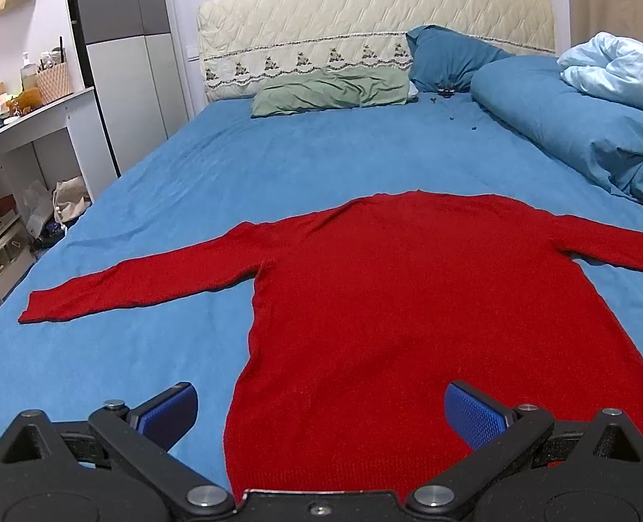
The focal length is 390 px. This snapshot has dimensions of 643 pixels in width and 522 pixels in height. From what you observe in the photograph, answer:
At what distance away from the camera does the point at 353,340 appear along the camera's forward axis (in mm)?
403

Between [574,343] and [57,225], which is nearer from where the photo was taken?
[574,343]

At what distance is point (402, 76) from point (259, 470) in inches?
61.76

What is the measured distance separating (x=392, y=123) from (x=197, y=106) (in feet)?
4.031

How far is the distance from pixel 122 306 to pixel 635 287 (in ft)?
2.520

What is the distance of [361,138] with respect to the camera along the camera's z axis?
1078mm

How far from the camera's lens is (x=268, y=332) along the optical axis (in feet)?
1.428

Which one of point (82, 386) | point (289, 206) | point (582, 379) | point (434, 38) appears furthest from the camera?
point (434, 38)

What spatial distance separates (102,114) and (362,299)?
129.3 centimetres

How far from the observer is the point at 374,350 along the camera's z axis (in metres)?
0.388

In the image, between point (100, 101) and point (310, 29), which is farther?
point (310, 29)

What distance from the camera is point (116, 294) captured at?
0.535 meters

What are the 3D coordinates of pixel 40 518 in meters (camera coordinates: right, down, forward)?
(-0.048, 0.042, 0.039)

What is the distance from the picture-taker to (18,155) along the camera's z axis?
3.469 feet

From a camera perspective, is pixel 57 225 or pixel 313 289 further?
pixel 57 225

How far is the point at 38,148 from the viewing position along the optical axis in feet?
3.617

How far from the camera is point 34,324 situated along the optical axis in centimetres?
50.1

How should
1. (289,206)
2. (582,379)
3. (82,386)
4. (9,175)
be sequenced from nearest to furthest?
1. (582,379)
2. (82,386)
3. (289,206)
4. (9,175)

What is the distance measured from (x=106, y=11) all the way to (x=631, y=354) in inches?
73.50

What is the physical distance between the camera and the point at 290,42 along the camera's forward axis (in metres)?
1.679

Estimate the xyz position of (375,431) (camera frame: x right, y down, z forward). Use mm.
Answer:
(49, 150, 310)

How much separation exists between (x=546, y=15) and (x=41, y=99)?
2.280 metres

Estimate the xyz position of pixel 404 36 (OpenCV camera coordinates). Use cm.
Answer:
(40.5, -112.4, 162.0)
